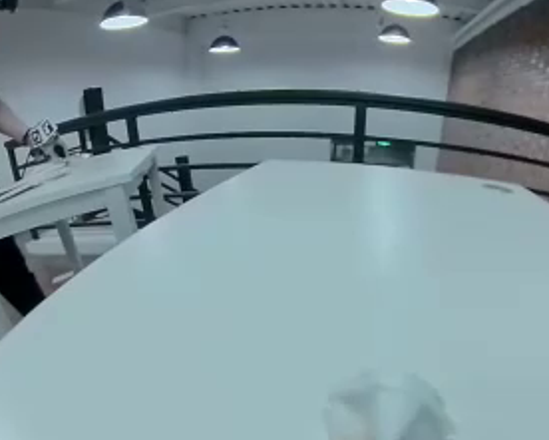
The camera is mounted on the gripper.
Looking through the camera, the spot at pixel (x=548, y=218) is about 351 millimeters away.
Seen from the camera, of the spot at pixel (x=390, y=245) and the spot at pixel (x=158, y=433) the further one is the spot at pixel (x=390, y=245).
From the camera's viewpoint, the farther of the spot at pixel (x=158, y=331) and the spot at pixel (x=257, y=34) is the spot at pixel (x=257, y=34).
